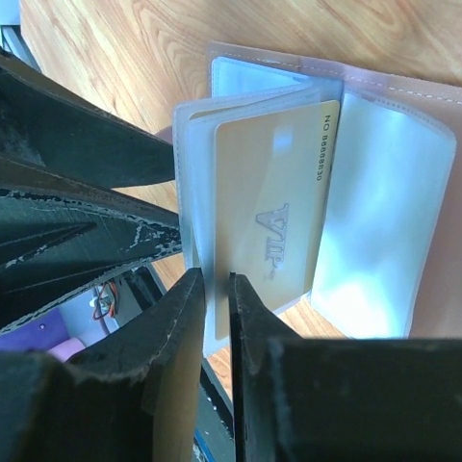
Prompt: How far does the tan credit card at (271, 146) lie from the point of view of this shot? Roughly is fine. Tell me briefly.
Response: The tan credit card at (271, 146) sits 0.13m from the camera.

Prompt: Where does the tan credit card at (271, 146) sit laterally compared with the fingertips? Roughly is fine. Answer in a sentence.
Response: The lateral move that lines the hand up with the tan credit card at (271, 146) is 0.02m to the right.

